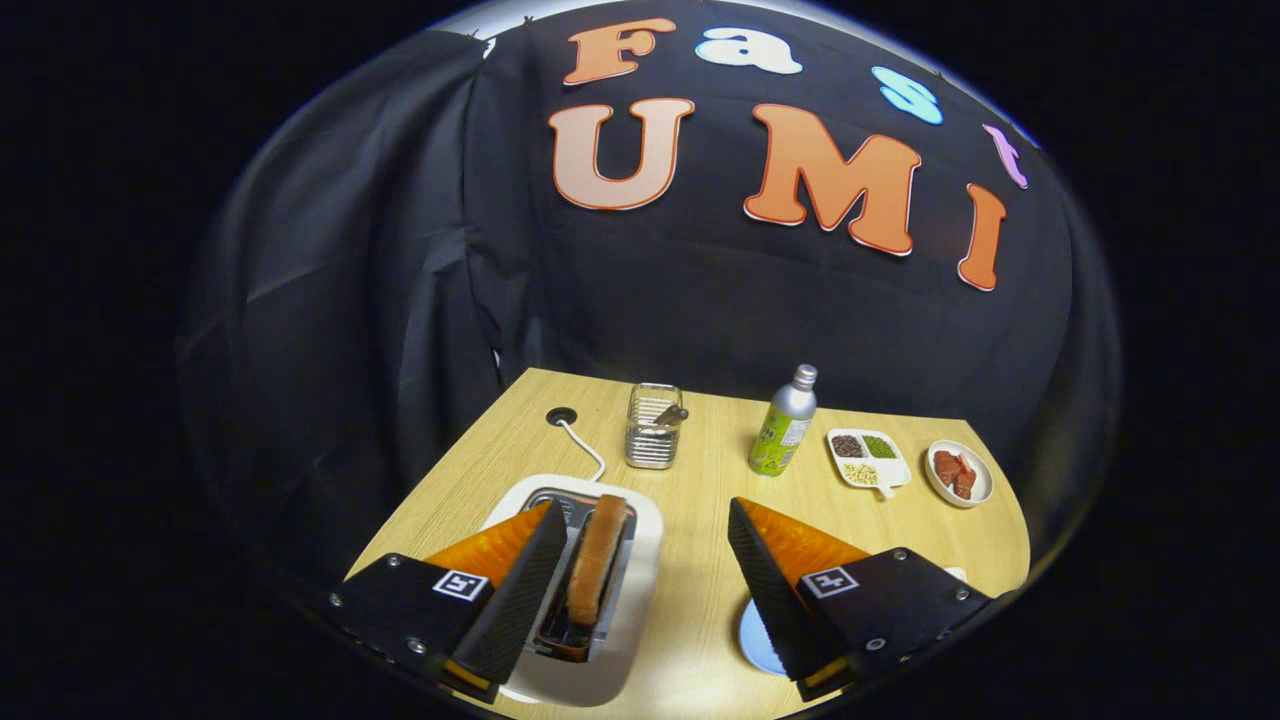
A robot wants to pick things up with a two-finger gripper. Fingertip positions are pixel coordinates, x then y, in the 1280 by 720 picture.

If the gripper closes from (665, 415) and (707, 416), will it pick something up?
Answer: No

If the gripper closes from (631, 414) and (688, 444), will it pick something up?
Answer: No

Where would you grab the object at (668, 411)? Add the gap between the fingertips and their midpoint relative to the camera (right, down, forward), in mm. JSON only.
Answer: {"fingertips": [[646, 421], [690, 421]], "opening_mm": 55, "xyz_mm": [24, 66, 392]}

